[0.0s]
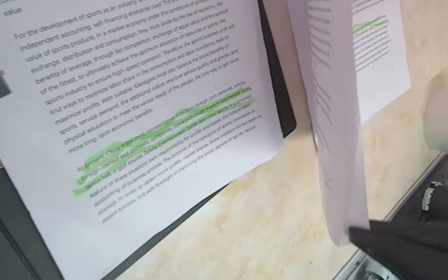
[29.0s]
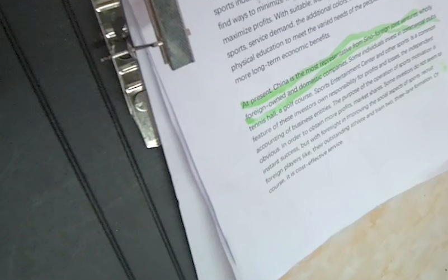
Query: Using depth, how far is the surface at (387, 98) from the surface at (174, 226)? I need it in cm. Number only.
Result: 14.7
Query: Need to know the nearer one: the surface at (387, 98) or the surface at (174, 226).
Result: surface at (174, 226)
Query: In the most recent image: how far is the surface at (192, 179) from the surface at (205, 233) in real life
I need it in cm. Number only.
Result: 3.1
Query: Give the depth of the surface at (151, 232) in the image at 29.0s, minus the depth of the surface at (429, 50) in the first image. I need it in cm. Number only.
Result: -33.4
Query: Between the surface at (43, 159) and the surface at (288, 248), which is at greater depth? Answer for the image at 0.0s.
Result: surface at (288, 248)
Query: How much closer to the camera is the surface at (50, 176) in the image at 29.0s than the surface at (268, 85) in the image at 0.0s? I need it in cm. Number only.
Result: 18.1
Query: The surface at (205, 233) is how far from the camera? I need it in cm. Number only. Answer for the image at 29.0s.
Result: 20.6
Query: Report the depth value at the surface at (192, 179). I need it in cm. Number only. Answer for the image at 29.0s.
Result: 19.1
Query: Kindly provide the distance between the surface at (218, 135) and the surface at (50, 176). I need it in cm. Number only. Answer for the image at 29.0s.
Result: 7.0
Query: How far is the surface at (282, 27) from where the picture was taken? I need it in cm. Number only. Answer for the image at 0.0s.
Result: 34.9
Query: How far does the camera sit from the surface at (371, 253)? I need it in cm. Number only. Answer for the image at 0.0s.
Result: 21.7
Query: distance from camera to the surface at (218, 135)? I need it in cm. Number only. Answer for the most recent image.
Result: 18.8
